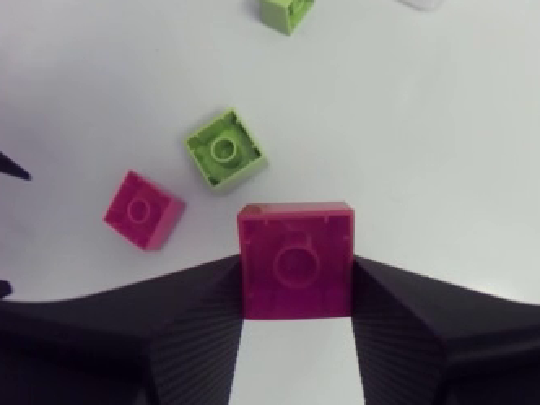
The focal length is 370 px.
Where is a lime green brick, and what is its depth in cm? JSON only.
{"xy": [228, 158], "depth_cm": 18.1}
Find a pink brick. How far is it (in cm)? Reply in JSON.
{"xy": [293, 235], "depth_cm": 9.8}
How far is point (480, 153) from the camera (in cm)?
19.9
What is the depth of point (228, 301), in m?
0.083
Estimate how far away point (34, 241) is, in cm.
19.9
